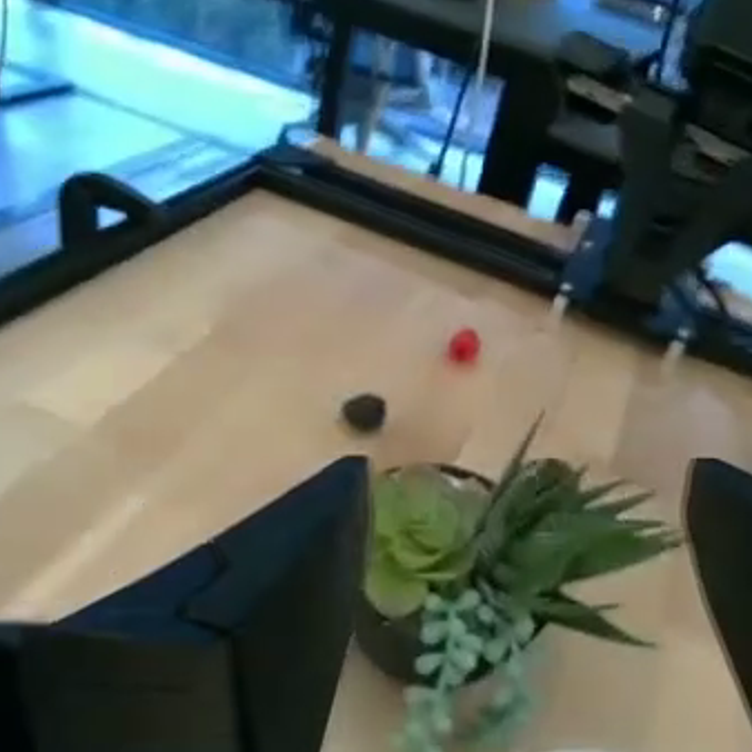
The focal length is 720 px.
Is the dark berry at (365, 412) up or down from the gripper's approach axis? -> It's down.
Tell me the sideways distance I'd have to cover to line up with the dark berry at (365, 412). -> Around 6.7 cm to the left.
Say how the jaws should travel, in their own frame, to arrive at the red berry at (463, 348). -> Shift 0.5 cm to the left, 11.5 cm down and 42.1 cm forward.
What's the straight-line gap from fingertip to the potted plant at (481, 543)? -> About 19.2 cm from the potted plant at (481, 543).
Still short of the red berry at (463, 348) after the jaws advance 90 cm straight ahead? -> no
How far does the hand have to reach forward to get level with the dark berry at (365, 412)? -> Roughly 32.4 cm ahead of the tips.
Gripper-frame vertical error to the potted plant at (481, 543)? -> Move the gripper 11.2 cm down.
